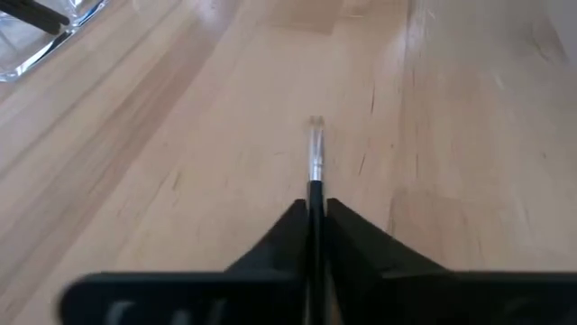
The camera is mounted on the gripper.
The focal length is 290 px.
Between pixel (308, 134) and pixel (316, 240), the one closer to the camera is pixel (316, 240).
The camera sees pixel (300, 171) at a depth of 12 centimeters.
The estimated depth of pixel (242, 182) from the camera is 11 centimeters.
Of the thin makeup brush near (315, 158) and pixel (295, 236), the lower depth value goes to pixel (295, 236).
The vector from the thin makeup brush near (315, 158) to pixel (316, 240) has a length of 3 centimeters.
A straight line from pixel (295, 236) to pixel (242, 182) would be 5 centimeters long.
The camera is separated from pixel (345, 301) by 8 centimeters.
